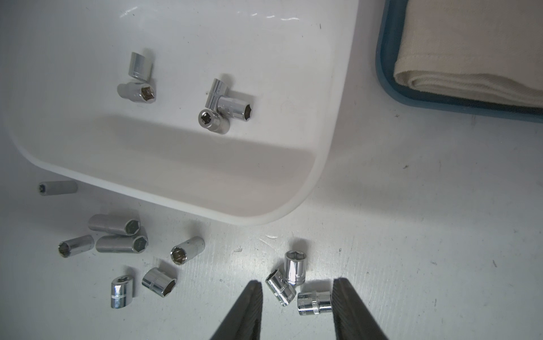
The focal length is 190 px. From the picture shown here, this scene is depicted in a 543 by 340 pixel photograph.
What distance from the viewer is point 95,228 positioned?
0.629ft

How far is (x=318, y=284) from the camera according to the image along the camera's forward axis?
17.1cm

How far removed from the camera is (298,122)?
166 mm

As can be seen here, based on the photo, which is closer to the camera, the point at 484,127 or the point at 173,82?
the point at 484,127

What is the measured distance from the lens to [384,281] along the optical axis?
0.161 metres

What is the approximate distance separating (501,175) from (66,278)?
1.442ft

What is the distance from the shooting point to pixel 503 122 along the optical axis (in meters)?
0.142

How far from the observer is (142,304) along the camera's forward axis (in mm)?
206

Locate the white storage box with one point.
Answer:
[264, 217]

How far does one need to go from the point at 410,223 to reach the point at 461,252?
0.042 m

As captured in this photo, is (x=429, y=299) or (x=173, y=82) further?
(x=173, y=82)

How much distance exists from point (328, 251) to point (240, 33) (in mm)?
197

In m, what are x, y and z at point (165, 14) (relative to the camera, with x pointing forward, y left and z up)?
(0.181, 0.110, 0.143)

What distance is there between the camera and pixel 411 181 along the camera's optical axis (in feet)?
0.508

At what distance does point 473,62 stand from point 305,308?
0.203m

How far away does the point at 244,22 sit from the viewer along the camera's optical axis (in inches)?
6.64

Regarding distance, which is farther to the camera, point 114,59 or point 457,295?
point 114,59

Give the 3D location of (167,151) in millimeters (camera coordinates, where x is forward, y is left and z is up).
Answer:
(189, 113, 22)

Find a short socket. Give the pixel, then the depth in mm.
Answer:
(314, 303), 160 mm
